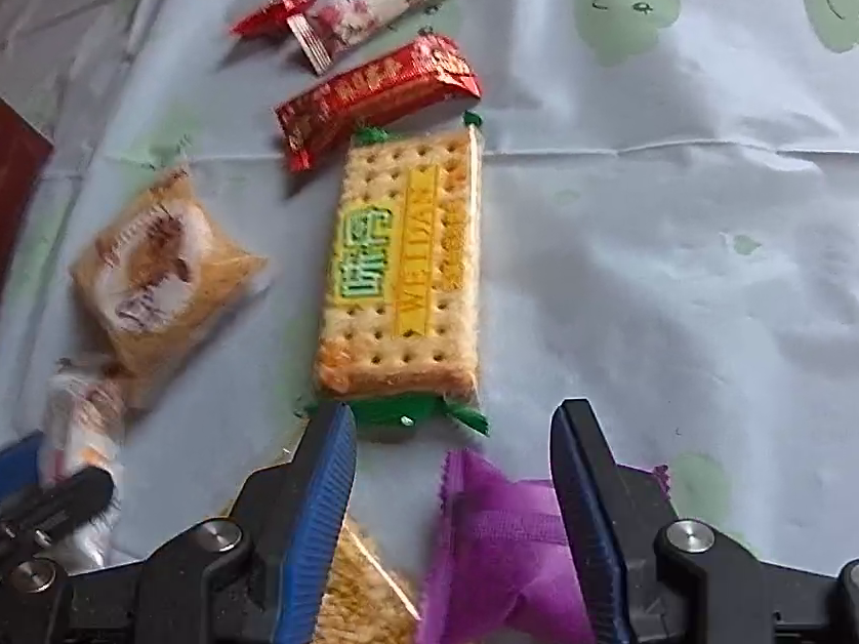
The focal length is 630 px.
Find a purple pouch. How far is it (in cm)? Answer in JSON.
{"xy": [502, 565], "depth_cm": 13.2}
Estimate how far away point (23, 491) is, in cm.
19.5
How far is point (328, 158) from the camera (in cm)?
24.3
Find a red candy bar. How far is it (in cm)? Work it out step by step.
Position in the image: (422, 75)
Endpoints: (284, 136), (464, 59)
Apparent size = sqrt((464 - 284)**2 + (136 - 59)**2) = 196 px
True size ~ 7.8 cm
Depth = focal length * true size / apparent size = 630 * 7.8 / 196 = 25.1 cm
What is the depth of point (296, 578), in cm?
7.1
